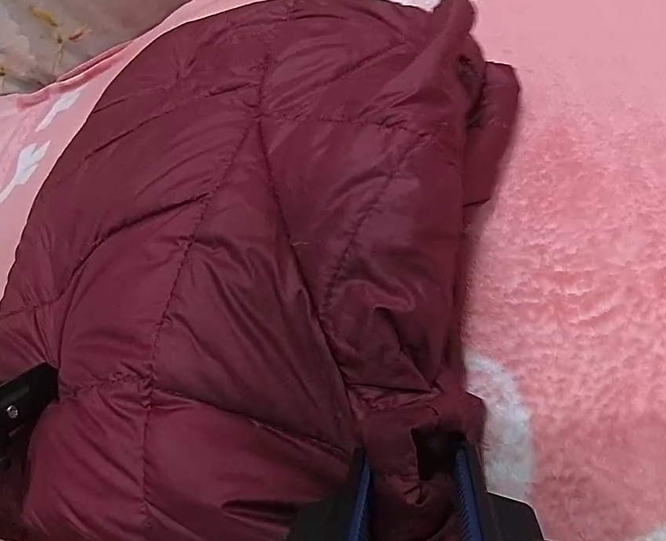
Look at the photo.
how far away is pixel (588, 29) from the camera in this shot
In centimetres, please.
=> 26.8 centimetres.
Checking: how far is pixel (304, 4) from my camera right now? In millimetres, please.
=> 220 millimetres.
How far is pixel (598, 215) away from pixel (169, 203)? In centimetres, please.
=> 16.2 centimetres.
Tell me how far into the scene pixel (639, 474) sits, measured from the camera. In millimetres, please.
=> 105 millimetres.
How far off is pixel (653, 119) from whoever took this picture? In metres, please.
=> 0.192 metres.
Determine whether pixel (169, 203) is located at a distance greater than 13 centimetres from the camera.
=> Yep.
